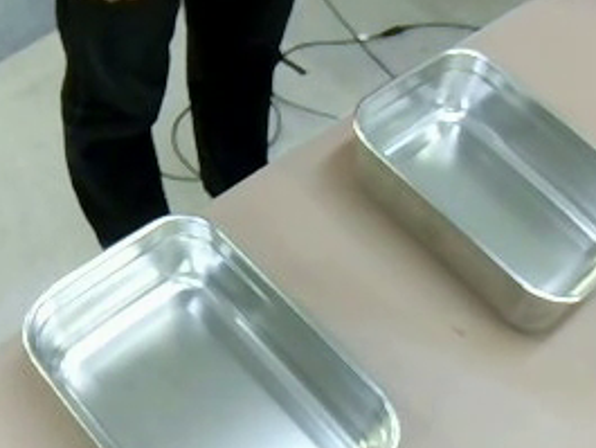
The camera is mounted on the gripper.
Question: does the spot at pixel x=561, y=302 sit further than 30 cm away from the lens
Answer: yep

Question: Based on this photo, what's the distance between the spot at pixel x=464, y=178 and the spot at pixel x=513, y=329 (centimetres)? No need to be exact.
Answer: 12 cm

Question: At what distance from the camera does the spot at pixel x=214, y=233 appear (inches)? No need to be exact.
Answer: 18 in

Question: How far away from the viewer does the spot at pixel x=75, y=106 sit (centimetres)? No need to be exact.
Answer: 113 cm

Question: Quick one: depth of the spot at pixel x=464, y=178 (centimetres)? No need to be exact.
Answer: 56 cm

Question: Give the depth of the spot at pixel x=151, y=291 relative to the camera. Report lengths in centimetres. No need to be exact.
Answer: 48 cm

